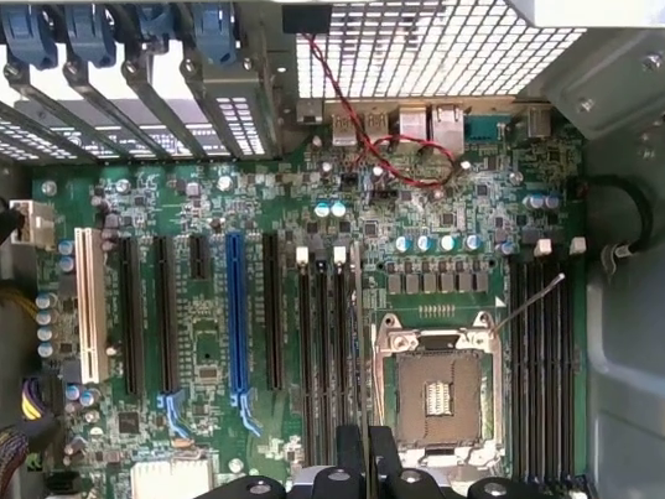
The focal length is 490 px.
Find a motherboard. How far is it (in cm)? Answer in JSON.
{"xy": [237, 310], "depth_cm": 27.6}
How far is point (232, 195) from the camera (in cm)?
28.2
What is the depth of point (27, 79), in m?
0.171
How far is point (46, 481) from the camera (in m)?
0.278
